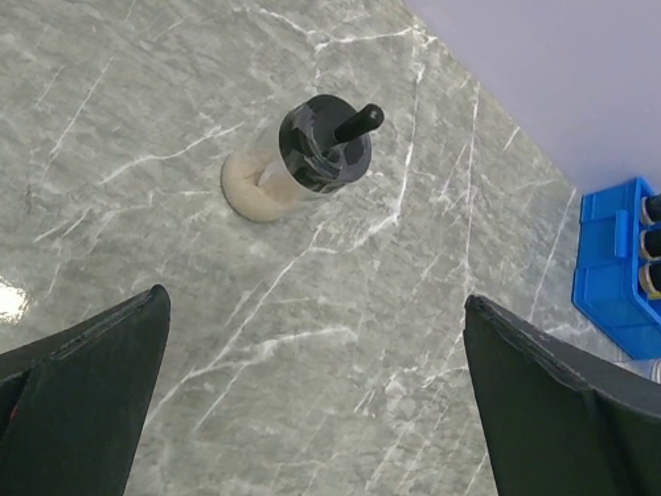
[request] How far from the camera would you say pixel x=391, y=61 is? Roughly is fine.
[reply] 57cm
[request] How far from the camera would you say pixel x=524, y=300 is? Roughly is fine.
[reply] 63cm
[request] How far from the camera would you say pixel x=127, y=333 is? Roughly is fine.
[reply] 12cm
[request] How far from the camera would you say pixel x=41, y=193 is? Roughly is fine.
[reply] 33cm
[request] How far from the camera would you say pixel x=538, y=353 is? Roughly is fine.
[reply] 10cm
